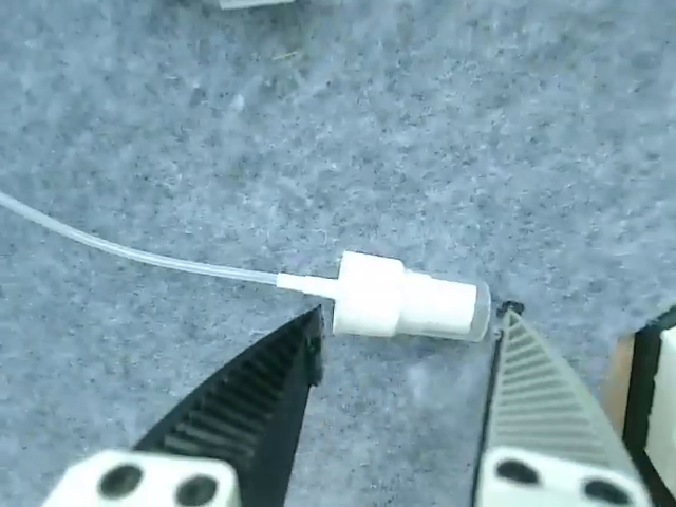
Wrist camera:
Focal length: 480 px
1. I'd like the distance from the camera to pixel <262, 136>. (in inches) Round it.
5 inches
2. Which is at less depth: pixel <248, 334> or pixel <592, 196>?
Pixel <592, 196>
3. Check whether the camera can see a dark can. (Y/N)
N
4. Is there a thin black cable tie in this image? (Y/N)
N
